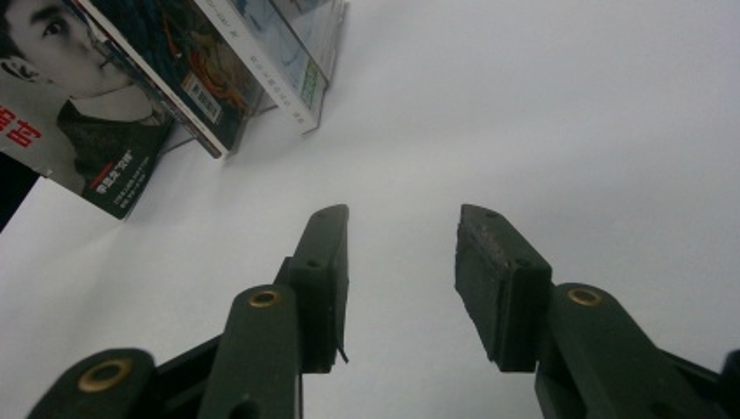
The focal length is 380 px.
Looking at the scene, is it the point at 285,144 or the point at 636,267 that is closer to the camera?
the point at 636,267

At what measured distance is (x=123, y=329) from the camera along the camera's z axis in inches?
10.82

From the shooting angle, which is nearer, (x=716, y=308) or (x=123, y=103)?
(x=716, y=308)

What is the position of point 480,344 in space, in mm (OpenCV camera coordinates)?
(47, 56, 159)

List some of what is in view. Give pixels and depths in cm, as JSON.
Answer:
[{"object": "magazine", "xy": [70, 112], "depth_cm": 31.8}]

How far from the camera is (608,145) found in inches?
7.04

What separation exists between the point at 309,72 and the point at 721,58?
0.808 feet

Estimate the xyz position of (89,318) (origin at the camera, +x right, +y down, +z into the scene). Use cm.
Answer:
(-22.4, 8.7, 30.2)

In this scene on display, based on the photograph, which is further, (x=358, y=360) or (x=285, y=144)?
(x=285, y=144)

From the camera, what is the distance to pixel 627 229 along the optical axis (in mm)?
156

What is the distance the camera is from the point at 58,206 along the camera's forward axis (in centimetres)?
46.4

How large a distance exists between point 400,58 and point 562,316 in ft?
0.877

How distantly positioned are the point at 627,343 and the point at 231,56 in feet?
1.187

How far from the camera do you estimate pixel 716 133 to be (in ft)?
0.524

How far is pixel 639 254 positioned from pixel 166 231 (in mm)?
325

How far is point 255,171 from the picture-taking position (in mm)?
304

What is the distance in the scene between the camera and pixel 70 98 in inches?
12.42

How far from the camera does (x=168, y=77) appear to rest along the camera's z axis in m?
0.274
